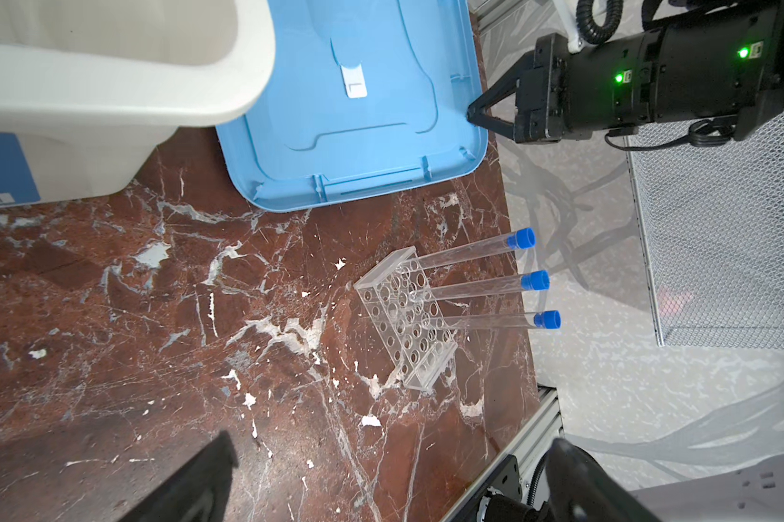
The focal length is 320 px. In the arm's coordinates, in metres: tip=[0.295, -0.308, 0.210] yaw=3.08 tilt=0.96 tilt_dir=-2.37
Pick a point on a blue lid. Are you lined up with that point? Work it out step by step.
Blue lid: at (357, 126)
Going straight down, the gripper lands at: (196, 389)
Error right in the picture ≈ 0.102 m
Error up in the picture ≈ 0.218 m
Picture right, in the arm's axes = (cos(yaw), sin(yaw)) = (cos(3.08), sin(3.08)) = (-0.998, 0.062)
Picture up, in the arm's axes = (-sin(yaw), cos(yaw)) = (-0.062, -0.998)
Move = error right * picture right + error up * picture up = 0.102 * (-0.998, 0.062) + 0.218 * (-0.062, -0.998) = (-0.115, -0.211) m
Target = tip + move = (0.295, -0.308) + (-0.115, -0.211) = (0.180, -0.519) m
Length of the move = sqrt((-0.115)^2 + (-0.211)^2) = 0.240 m
Lined up (within 0.02 m)? 0.240 >= 0.02, so no
